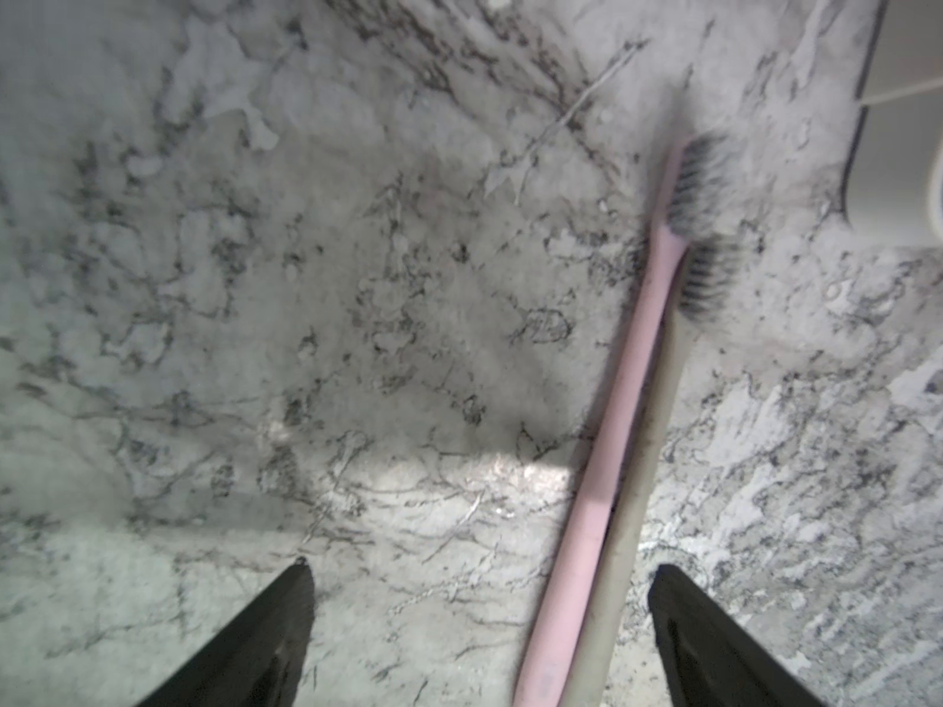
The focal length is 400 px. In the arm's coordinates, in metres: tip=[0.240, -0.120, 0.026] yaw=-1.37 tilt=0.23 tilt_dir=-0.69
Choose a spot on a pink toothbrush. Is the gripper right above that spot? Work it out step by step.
Pink toothbrush: at (551, 646)
Going straight down, the gripper lands at: (463, 527)
Error right in the picture ≈ 0.026 m
Error up in the picture ≈ -0.040 m
Picture right, in the arm's axes = (cos(yaw), sin(yaw)) = (cos(-1.37), sin(-1.37)) = (0.199, -0.980)
Picture up, in the arm's axes = (-sin(yaw), cos(yaw)) = (0.980, 0.199)
Move = error right × picture right + error up × picture up = 0.026 × (0.199, -0.980) + (-0.040) × (0.980, 0.199) = (-0.034, -0.033) m
Target = tip + move = (0.240, -0.120) + (-0.034, -0.033) = (0.206, -0.153) m
Distance to move = √((-0.034)² + (-0.033)²) = 0.047 m
Lined up (within 0.02 m)? 0.047 ≥ 0.02, so no
